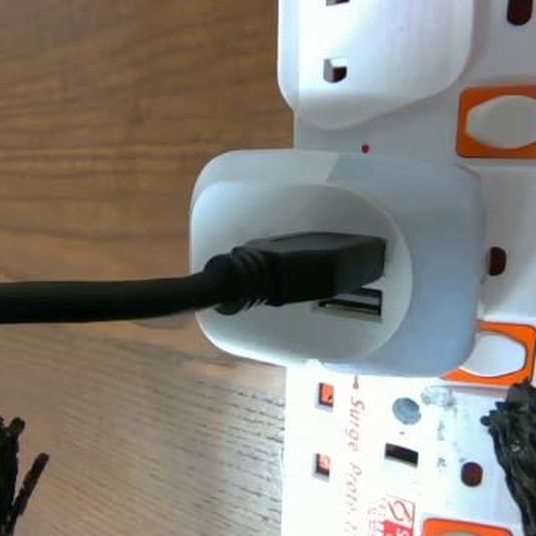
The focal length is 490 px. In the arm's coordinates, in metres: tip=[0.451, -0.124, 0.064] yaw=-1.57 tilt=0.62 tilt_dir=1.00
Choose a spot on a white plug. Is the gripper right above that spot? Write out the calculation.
White plug: at (270, 192)
Going straight down, the gripper lands at: (330, 372)
Gap right in the image ~ -0.001 m
Gap up in the image ~ 0.049 m
Image right, in the arm's axes = (cos(yaw), sin(yaw)) = (cos(-1.57), sin(-1.57)) = (0.001, -1.000)
Image up, in the arm's axes = (-sin(yaw), cos(yaw)) = (1.000, 0.001)
Move = gap right * image right + gap up * image up = -0.001 * (0.001, -1.000) + 0.049 * (1.000, 0.001) = (0.049, 0.001) m
Goal = tip + move = (0.451, -0.124) + (0.049, 0.001) = (0.500, -0.123) m
Distance to move = sqrt(0.049**2 + 0.001**2) = 0.049 m
Lined up (within 0.02 m)? 0.049 >= 0.02, so no
